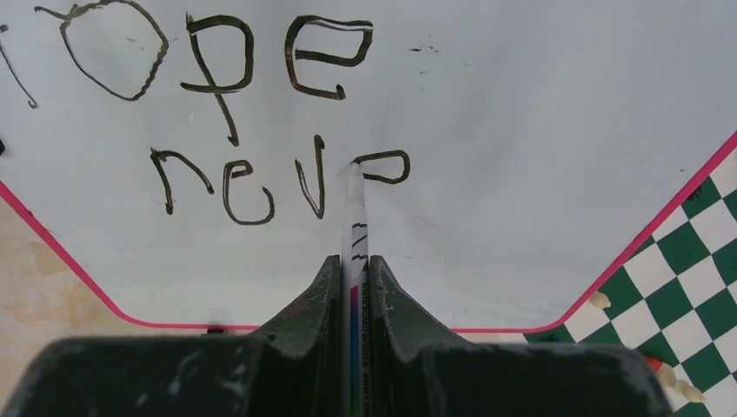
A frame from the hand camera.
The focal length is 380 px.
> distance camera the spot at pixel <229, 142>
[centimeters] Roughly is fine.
17 cm.
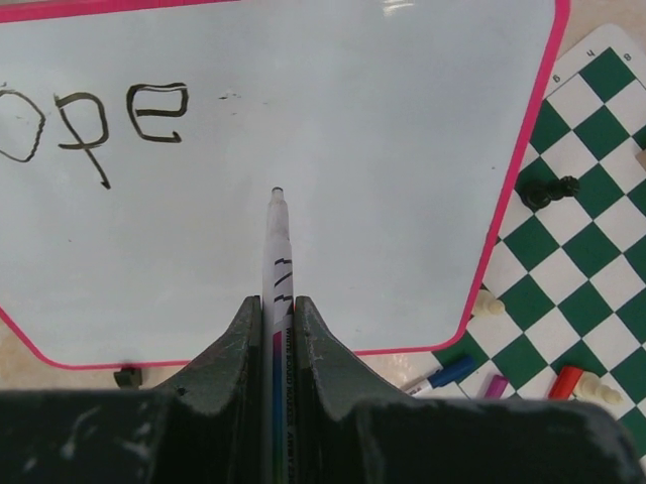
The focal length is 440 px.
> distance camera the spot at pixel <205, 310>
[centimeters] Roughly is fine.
31 cm.
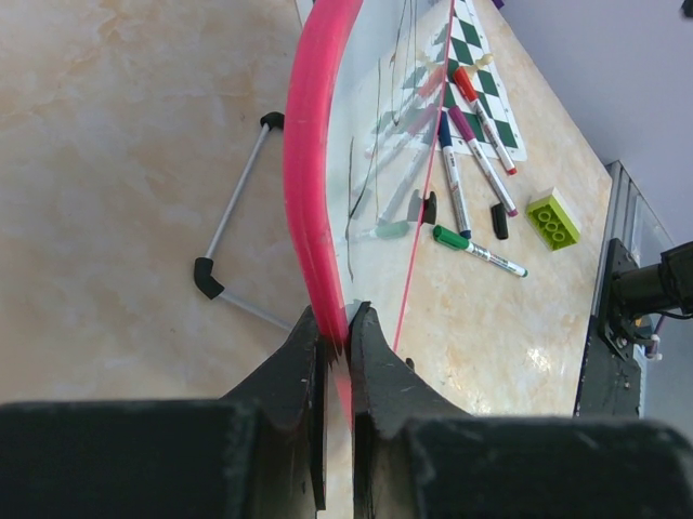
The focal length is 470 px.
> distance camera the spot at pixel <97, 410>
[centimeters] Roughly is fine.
3 cm.
